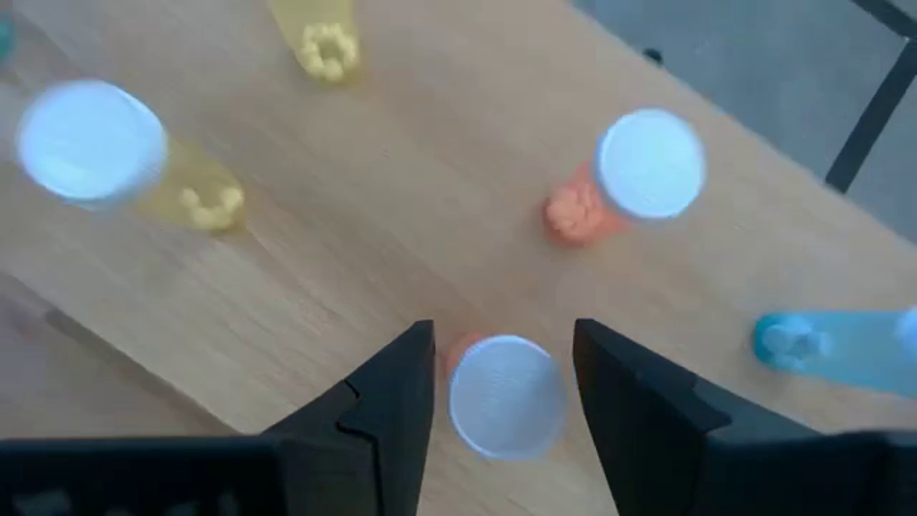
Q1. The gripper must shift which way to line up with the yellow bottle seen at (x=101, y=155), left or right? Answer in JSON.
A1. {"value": "left"}

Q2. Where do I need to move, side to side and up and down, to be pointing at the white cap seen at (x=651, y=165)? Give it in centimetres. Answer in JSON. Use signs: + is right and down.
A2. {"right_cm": 3.3, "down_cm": -3.8}

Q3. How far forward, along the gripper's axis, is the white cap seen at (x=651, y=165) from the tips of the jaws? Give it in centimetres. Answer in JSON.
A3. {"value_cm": 1.5}

